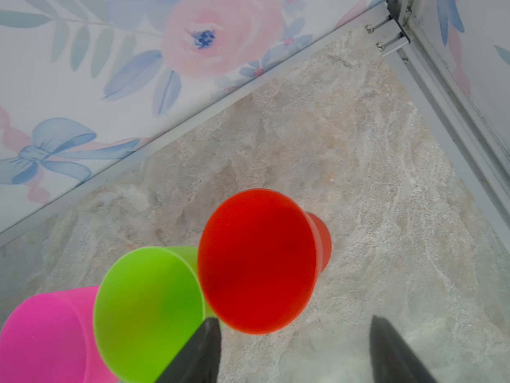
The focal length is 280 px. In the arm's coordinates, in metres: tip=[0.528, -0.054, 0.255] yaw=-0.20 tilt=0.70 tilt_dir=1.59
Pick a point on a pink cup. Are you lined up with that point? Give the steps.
Pink cup: at (53, 373)
Going straight down, the gripper lands at: (314, 291)
Gap right in the image ≈ -0.187 m
Gap up in the image ≈ -0.057 m
Image right, in the arm's axes = (cos(yaw), sin(yaw)) = (cos(-0.20), sin(-0.20)) = (0.980, -0.199)
Image up, in the arm's axes = (-sin(yaw), cos(yaw)) = (0.199, 0.980)
Move = gap right × image right + gap up × image up = -0.187 × (0.980, -0.199) + (-0.057) × (0.199, 0.980) = (-0.195, -0.019) m
Target = tip + move = (0.528, -0.054) + (-0.195, -0.019) = (0.333, -0.073) m
Length of the move = √((-0.195)² + (-0.019)²) = 0.196 m
Lined up (within 0.02 m)? 0.196 ≥ 0.02, so no
